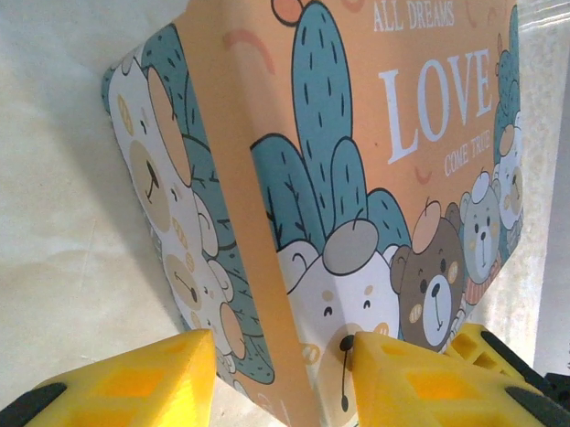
### Which is nearer in depth, the surface at <20, 282> or the surface at <214, 83>?
The surface at <214, 83>.

### How far does the camera sit from the surface at <274, 341>? Roughly is fine.
88 millimeters.

### Give the depth of the surface at <199, 271> relative to the camera. Roughly is fine.
107 millimeters.

### Tell me: the surface at <41, 363> or the surface at <467, 201>, which is nearer the camera?
The surface at <41, 363>.

### how far away is the surface at <358, 389> from the camera in this shot
Roughly is fine.
88 millimeters.

